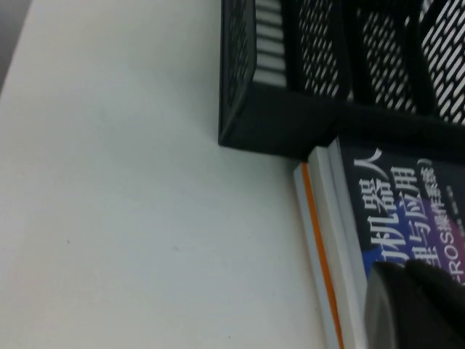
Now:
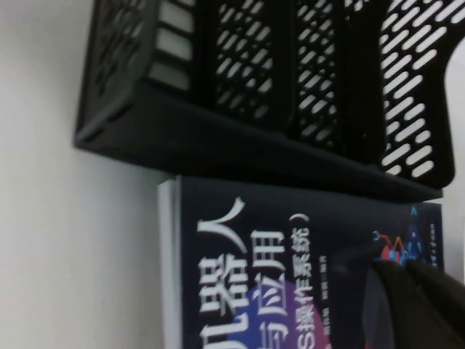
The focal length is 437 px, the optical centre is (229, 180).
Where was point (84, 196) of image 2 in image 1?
[230, 176]
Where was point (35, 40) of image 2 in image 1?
[188, 85]
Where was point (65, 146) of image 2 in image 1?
[214, 146]
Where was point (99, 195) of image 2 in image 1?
[240, 176]
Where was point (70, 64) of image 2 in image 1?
[211, 96]
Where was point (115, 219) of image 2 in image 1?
[253, 190]
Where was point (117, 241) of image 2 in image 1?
[256, 205]
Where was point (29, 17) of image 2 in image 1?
[183, 72]
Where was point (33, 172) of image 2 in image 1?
[197, 163]
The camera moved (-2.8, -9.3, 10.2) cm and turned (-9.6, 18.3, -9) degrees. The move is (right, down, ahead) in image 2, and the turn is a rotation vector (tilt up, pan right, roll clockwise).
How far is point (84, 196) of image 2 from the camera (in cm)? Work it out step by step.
Match in image 1: (230, 176)
Lens distortion: small
Without the rotation = (230, 176) rotated by (9.6, -18.3, 9) degrees = (91, 88)
Shift in y = 88 − 196 = -108 px
Pixels from centre = 88 − 180 = -92 px
Depth = (focal length × move down − pixels from centre × move ahead) ÷ shift = (437 × (-9.3) − (-92) × 10.2) ÷ (-108) = (-4064.1 − (-938.4)) ÷ (-108) = -3125.7 ÷ (-108) = 28.9 cm
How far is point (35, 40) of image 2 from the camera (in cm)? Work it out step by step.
Match in image 1: (188, 85)
Lens distortion: small
Without the rotation = (188, 85) rotated by (9.6, -18.3, 9) degrees = (56, -26)
Shift in y = -26 − 40 = -66 px
Pixels from centre = -26 − 180 = -206 px
Depth = (focal length × move down − pixels from centre × move ahead) ÷ shift = (437 × (-9.3) − (-206) × 10.2) ÷ (-66) = (-4064.1 − (-2101.2)) ÷ (-66) = -1962.9 ÷ (-66) = 29.7 cm
